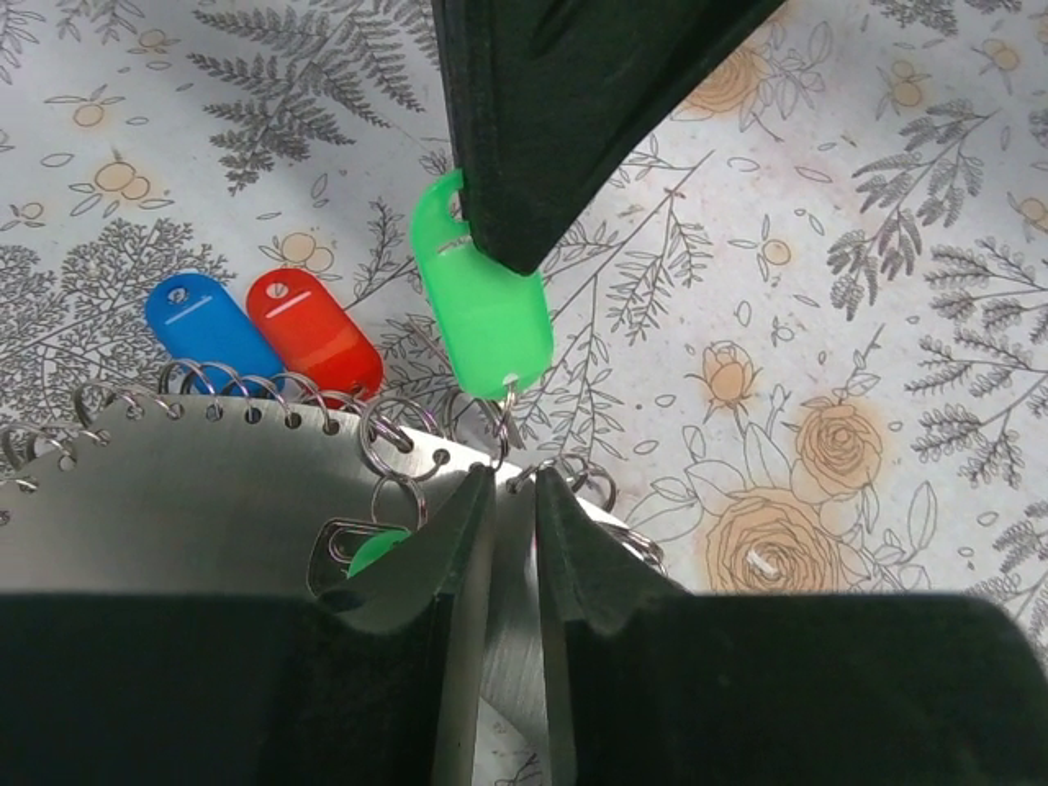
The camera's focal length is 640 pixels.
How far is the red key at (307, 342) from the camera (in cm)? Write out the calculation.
Real size: about 2.2 cm
Endpoints: (283, 363), (344, 313)
Apparent size = sqrt((344 - 283)^2 + (363 - 313)^2) = 79 px
Distance from the camera = focal length * real size / apparent size = 640 * 2.2 / 79 = 17.8 cm
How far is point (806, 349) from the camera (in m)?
0.20
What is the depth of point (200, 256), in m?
0.19
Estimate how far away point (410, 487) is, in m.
0.16
